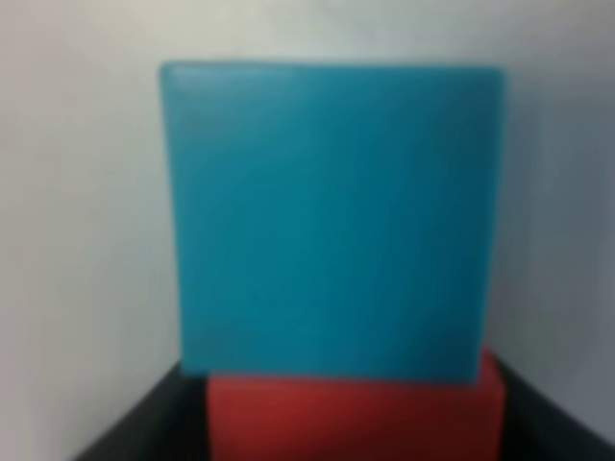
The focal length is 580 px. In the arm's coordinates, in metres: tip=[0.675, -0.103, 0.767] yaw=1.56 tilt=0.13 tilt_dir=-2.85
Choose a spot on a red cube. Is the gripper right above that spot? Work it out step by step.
Red cube: pixel (356, 419)
Going straight down, the gripper lands at: (321, 376)
Error right in the picture ≈ 0.005 m
Error up in the picture ≈ 0.006 m, after correcting for the viewing angle (in raw pixels, the point is below the landing spot)
Picture right, in the arm's axes = (cos(yaw), sin(yaw)) = (cos(1.56), sin(1.56)) = (0.011, 1.000)
Picture up, in the arm's axes = (-sin(yaw), cos(yaw)) = (-1.000, 0.011)
Move = error right × picture right + error up × picture up = 0.005 × (0.011, 1.000) + 0.006 × (-1.000, 0.011) = (-0.006, 0.005) m
New position = tip + move = (0.675, -0.103) + (-0.006, 0.005) = (0.669, -0.098) m
Distance to move = √((-0.006)² + 0.005²) = 0.008 m
Lined up (within 0.02 m)? 0.008 < 0.02, so yes
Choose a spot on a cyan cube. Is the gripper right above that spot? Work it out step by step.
Cyan cube: pixel (332, 221)
Going straight down, the gripper lands at: (321, 376)
Error right in the picture ≈ 0.001 m
Error up in the picture ≈ 0.039 m
Picture right, in the arm's axes = (cos(yaw), sin(yaw)) = (cos(1.56), sin(1.56)) = (0.011, 1.000)
Picture up, in the arm's axes = (-sin(yaw), cos(yaw)) = (-1.000, 0.011)
Move = error right × picture right + error up × picture up = 0.001 × (0.011, 1.000) + 0.039 × (-1.000, 0.011) = (-0.039, 0.001) m
New position = tip + move = (0.675, -0.103) + (-0.039, 0.001) = (0.636, -0.102) m
Distance to move = √((-0.039)² + 0.001²) = 0.039 m
Lined up (within 0.02 m)? 0.039 ≥ 0.02, so no
